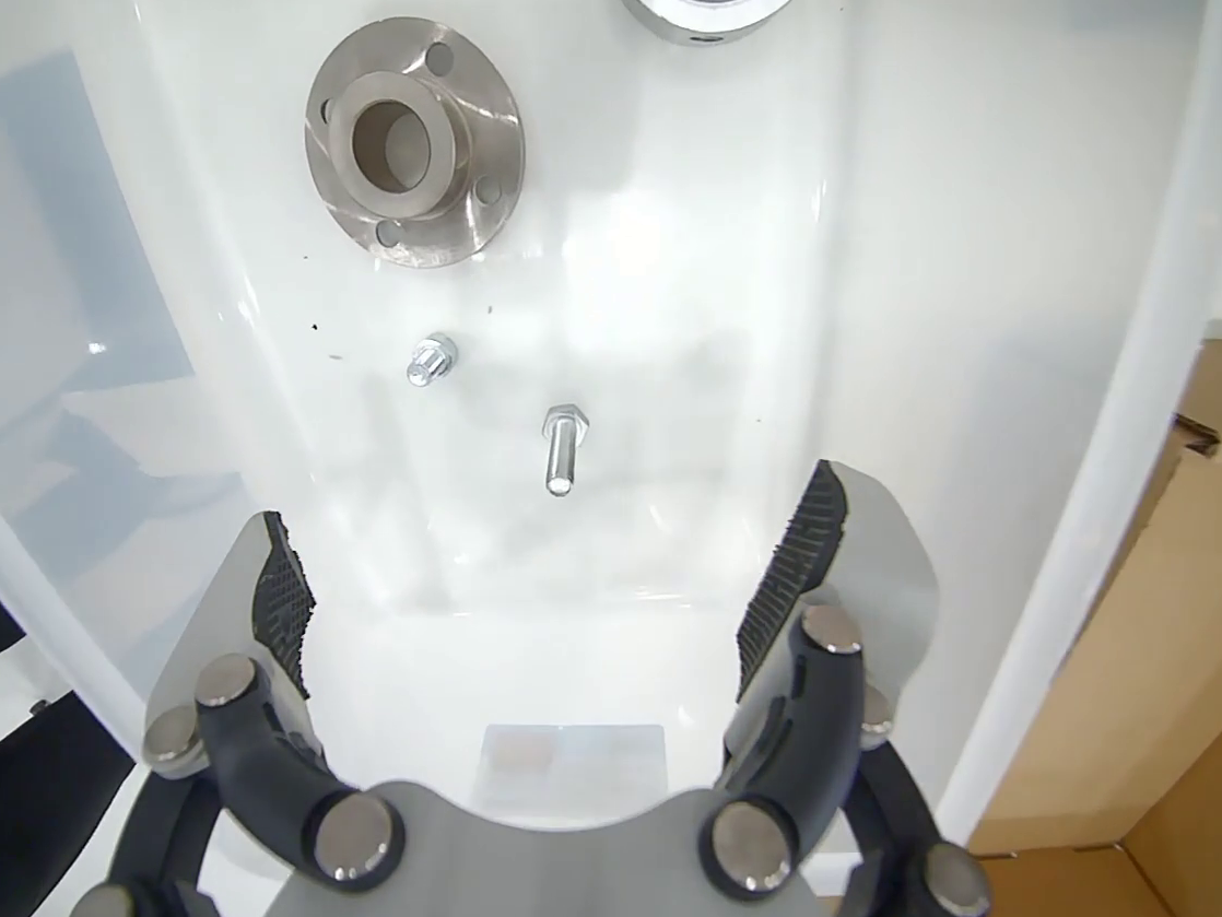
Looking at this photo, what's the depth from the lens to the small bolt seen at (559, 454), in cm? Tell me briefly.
Around 16.7 cm.
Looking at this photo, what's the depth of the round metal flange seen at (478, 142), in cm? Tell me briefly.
Around 12.9 cm.
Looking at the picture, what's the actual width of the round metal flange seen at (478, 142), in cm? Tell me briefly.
roughly 5.7 cm
